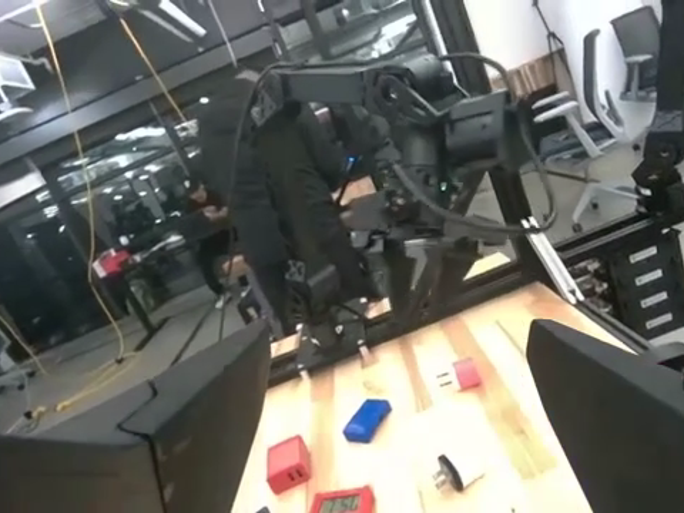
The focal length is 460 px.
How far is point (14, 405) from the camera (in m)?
3.988
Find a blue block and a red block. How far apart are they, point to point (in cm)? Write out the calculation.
Blue block: pixel (371, 413), depth ≈ 58.4 cm
Red block: pixel (289, 455), depth ≈ 55.2 cm
Gap in the image plane ≈ 10.6 cm
Depth gap = 58.4 − 55.2 = 3.2 cm
Total distance = √(gap in the image plane² + depth gap²) = √(10.6² + 3.2²) = 11.1 cm
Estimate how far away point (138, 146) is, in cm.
448.3
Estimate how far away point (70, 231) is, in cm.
454.1
